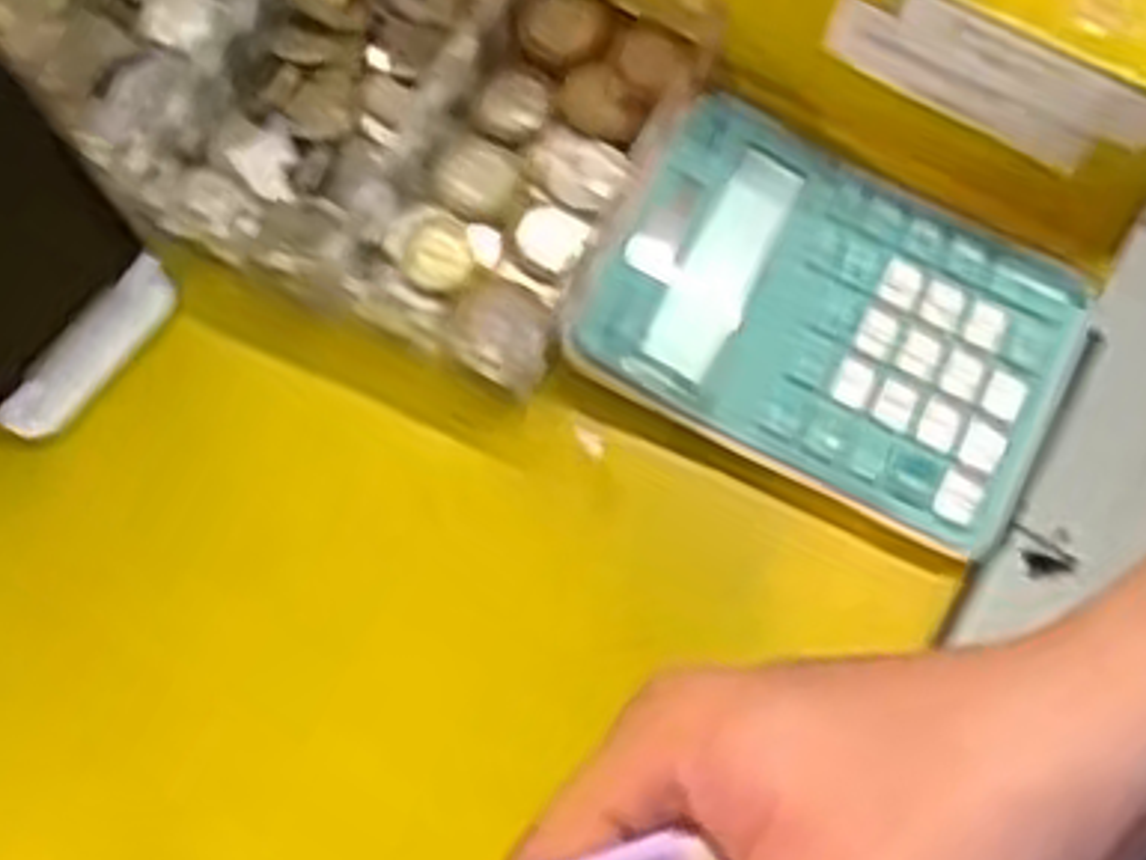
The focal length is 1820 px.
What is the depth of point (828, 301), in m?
0.560
